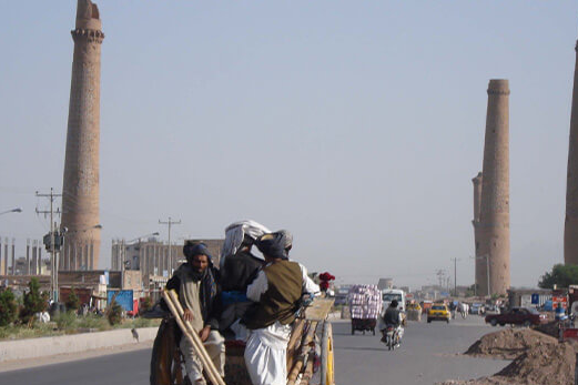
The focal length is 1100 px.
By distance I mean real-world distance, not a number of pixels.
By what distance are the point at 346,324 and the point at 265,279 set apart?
57.8m

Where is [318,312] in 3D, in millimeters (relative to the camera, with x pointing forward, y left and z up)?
(9425, -256, -1022)

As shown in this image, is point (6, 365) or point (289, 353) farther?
point (6, 365)

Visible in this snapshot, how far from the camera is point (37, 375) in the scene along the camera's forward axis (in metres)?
21.2

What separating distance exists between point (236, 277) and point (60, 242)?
56.7m

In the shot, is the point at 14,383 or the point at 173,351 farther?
the point at 14,383

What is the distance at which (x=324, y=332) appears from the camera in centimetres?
935

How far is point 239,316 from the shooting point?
8.90 m

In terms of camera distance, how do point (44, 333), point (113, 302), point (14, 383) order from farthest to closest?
point (113, 302)
point (44, 333)
point (14, 383)

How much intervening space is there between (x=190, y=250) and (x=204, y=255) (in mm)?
155

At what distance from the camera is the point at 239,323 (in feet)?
29.3

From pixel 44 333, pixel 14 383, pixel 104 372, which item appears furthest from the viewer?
pixel 44 333

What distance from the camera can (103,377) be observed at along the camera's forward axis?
20.8 metres

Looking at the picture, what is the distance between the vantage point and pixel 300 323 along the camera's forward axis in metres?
8.94

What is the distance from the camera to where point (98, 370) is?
2327cm

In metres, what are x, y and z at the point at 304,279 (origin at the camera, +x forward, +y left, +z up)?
(9.09, -0.13, -0.71)

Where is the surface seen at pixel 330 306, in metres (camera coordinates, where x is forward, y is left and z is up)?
(9.62, -0.36, -1.00)

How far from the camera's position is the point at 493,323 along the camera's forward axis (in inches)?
2730

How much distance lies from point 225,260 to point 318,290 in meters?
0.85

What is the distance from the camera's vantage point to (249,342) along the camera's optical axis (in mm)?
8576

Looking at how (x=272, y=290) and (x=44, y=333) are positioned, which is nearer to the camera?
(x=272, y=290)

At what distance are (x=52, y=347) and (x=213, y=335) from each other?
21.7 m

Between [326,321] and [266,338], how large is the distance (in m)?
1.01
